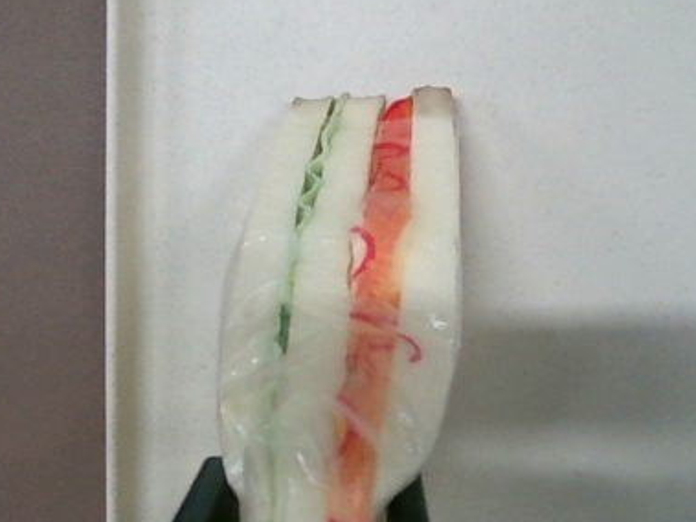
Tell me the distance from the viewpoint to point <193, 32>. In millimetres, please. Just the number.

214

farther from camera: the sandwich at <348, 315> or point <566, 68>?

point <566, 68>

From the camera, how far is point <103, 48>? In millimetres, please. Just the number.

222

Locate the tray and estimate the distance from the camera (millimetres).

<656, 92>, 198 mm

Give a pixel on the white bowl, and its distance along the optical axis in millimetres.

No white bowl in view.

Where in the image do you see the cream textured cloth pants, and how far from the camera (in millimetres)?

No cream textured cloth pants in this image.

